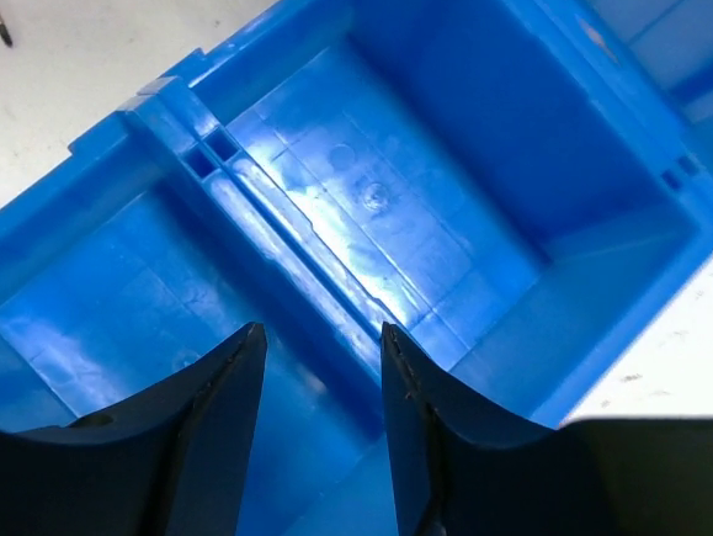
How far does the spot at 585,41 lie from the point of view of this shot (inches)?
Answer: 8.6 inches
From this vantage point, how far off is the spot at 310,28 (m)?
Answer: 0.283 metres
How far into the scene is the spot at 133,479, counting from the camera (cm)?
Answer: 5.6 centimetres
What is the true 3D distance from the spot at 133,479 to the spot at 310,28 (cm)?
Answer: 28.0 centimetres
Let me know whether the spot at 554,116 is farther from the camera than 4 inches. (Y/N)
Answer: Y
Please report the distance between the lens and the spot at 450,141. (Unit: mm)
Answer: 315 millimetres
